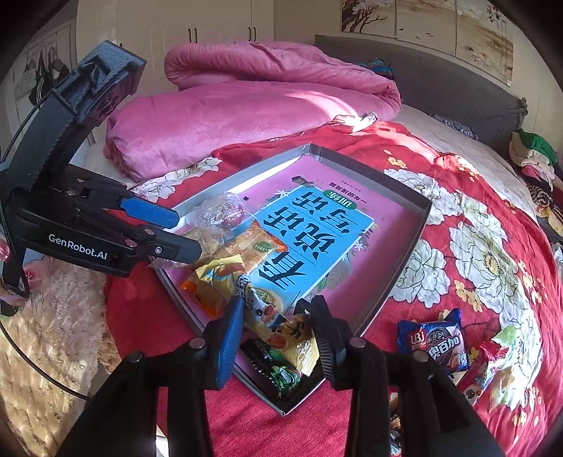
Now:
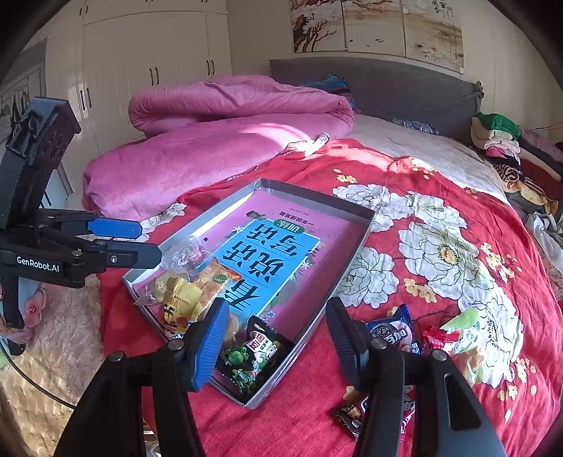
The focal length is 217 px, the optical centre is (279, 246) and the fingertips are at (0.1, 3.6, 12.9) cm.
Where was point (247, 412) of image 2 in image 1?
[277, 416]
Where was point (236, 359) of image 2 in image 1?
[279, 352]
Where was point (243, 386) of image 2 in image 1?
[283, 387]
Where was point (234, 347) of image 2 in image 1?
[277, 337]
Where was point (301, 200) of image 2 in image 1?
[352, 174]
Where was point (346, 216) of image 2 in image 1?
[400, 200]
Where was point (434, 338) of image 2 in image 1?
[488, 352]
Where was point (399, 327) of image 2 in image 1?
[453, 334]
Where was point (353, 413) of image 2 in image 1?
[395, 423]
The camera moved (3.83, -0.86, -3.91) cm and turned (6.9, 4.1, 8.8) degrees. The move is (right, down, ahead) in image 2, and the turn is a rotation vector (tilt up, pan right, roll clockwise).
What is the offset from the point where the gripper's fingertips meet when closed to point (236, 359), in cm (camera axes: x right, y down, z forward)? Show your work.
Match in image 1: (279, 352)
Lens distortion: too large to triangulate
Depth ~ 15.7 cm
Right of the camera ~ -3.5 cm
Down from the camera ~ 9.2 cm
From the fingertips = (right, down, depth) - fingertips = (-3.5, 9.2, 15.7) - (0.1, 3.6, 12.9) = (-3.6, 5.6, 2.8) cm
Between the fingers? no
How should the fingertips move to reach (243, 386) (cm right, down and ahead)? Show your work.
Match in image 1: (283, 387)
Lens distortion: too large to triangulate
Depth ~ 14.6 cm
Right of the camera ~ -2.9 cm
Down from the camera ~ 11.3 cm
From the fingertips = (right, down, depth) - fingertips = (-2.9, 11.3, 14.6) - (0.1, 3.6, 12.9) = (-3.0, 7.7, 1.7) cm
Between the fingers? no
